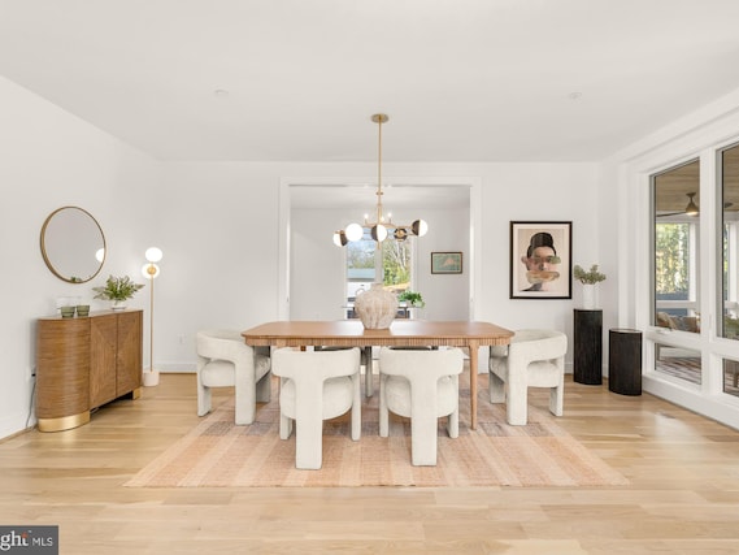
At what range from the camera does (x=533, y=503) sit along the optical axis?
2180 millimetres

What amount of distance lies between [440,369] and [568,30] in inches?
85.4

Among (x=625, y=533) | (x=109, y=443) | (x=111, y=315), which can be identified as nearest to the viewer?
(x=625, y=533)

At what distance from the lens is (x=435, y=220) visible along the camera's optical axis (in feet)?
26.6

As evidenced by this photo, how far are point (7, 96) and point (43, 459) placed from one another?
2.62 m

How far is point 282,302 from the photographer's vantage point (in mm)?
5274

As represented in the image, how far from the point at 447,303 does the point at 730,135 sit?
527 centimetres

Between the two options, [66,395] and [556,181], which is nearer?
[66,395]

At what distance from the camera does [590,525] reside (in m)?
1.98

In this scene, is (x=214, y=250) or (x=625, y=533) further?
(x=214, y=250)

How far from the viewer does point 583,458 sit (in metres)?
2.71

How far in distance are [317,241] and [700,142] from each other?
235 inches

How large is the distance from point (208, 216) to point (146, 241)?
2.48 feet

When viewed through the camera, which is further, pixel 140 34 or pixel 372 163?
pixel 372 163

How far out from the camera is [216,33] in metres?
2.51

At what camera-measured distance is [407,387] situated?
110 inches

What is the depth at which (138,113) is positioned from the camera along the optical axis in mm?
3805

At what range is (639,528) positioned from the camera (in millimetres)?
1951

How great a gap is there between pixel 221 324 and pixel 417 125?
3.33m

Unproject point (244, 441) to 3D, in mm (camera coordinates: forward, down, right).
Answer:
(3076, 1190, -901)

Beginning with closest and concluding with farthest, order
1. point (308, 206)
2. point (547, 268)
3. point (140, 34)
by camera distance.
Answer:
1. point (140, 34)
2. point (547, 268)
3. point (308, 206)

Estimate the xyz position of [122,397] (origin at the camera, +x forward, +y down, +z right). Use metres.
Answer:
(4.19, 1.17, -2.41)

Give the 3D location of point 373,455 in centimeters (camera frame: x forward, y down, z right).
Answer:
(278, 118, 3)
